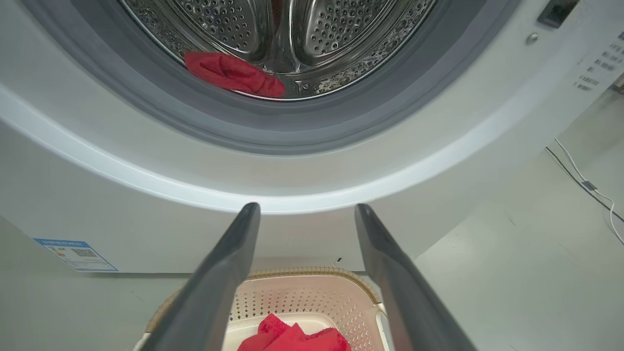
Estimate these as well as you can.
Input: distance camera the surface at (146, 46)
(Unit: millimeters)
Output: 185 mm.
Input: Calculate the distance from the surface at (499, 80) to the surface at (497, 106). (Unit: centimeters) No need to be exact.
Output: 3 cm.
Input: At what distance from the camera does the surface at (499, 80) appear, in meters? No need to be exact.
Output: 0.19 m.
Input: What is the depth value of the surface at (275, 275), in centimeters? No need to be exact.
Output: 31 cm.
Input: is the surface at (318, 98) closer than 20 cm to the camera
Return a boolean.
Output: False
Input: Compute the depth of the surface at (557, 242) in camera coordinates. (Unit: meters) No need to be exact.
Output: 0.66 m.
